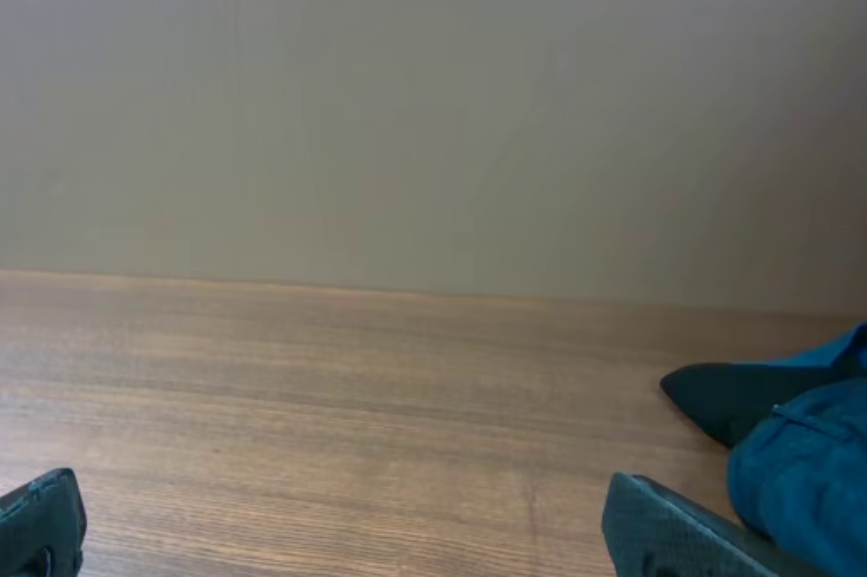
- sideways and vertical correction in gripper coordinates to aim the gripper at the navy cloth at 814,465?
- right: 25.2 cm, down: 13.6 cm
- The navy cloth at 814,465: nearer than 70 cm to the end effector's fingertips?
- yes
